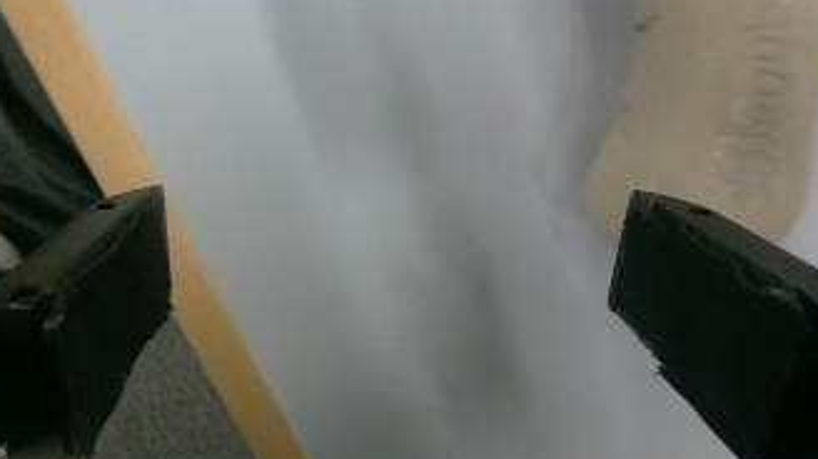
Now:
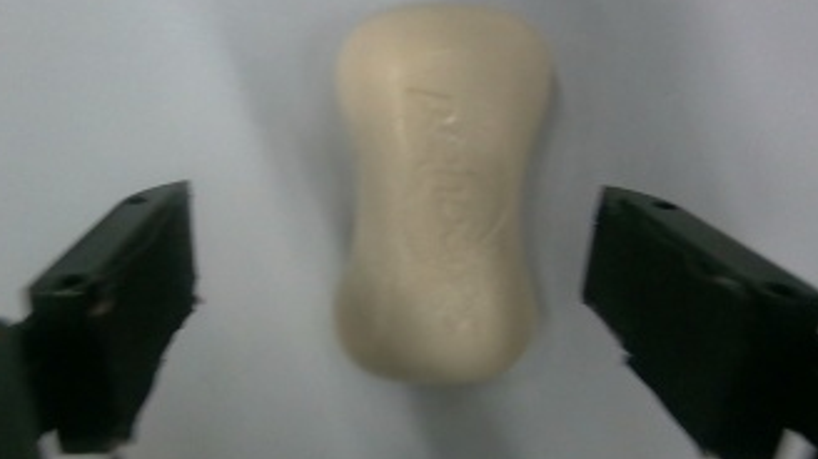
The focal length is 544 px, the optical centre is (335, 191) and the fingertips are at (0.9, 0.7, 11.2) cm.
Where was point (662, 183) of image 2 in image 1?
out of view
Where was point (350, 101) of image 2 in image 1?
out of view
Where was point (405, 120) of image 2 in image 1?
out of view
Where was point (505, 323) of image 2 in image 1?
[793, 200]
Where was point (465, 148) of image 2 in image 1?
[800, 14]
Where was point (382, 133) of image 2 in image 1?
out of view
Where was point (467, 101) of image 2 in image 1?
out of view
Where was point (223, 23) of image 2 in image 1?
out of view
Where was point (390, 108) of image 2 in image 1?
out of view
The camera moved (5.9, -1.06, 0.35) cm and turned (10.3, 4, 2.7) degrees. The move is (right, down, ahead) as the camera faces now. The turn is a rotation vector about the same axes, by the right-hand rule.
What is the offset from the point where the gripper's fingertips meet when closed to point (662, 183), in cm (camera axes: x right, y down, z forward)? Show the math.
Same point in image 1: out of view, so can't triangulate
Estimated depth ≈ 15.3 cm
Right of the camera = (x - centre x) * depth / focal length = (662 - 335) * 15.3 / 544 = 9.2 cm
Down from the camera = (y - centre y) * depth / focal length = (183 - 191) * 15.3 / 544 = -0.2 cm
Offset = (right, down, depth) - fingertips = (9.2, -0.2, 15.3) - (0.9, 0.7, 11.2) = (8.3, -0.9, 4.1) cm
Between the fingers? no
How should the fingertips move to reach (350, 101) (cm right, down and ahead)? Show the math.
Same point in image 1: out of view, so can't triangulate
Estimated depth ≈ 13.2 cm
Right of the camera = (x - centre x) * depth / focal length = (350 - 335) * 13.2 / 544 = 0.4 cm
Down from the camera = (y - centre y) * depth / focal length = (101 - 191) * 13.2 / 544 = -2.2 cm
Offset = (right, down, depth) - fingertips = (0.4, -2.2, 13.2) - (0.9, 0.7, 11.2) = (-0.5, -2.9, 2.0) cm
Between the fingers? no
